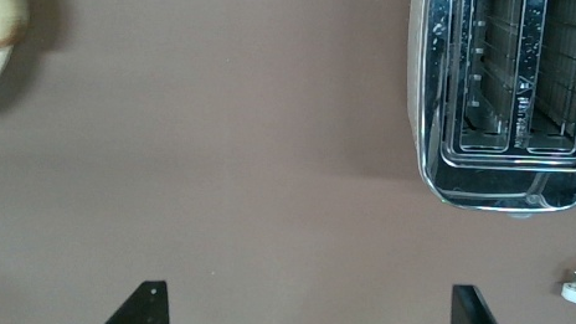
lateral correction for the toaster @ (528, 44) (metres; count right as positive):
0.14
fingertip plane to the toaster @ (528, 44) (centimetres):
19
